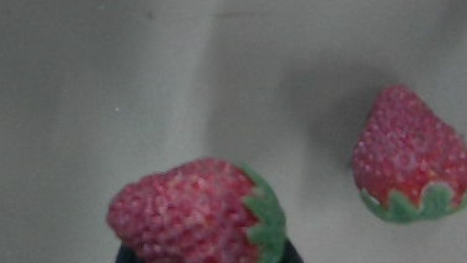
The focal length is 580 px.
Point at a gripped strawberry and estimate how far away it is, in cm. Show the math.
Location: (203, 221)
Edges: (137, 254), (278, 204)
Size in the image = √((278 − 137)² + (254 − 204)²) = 150 px
Real size ≈ 3.3 cm
Depth = focal length × real size / size in the image = 580 × 3.3 / 150 = 12.8 cm
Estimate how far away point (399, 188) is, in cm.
14.5
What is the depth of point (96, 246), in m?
0.19
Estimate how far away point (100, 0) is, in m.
0.17
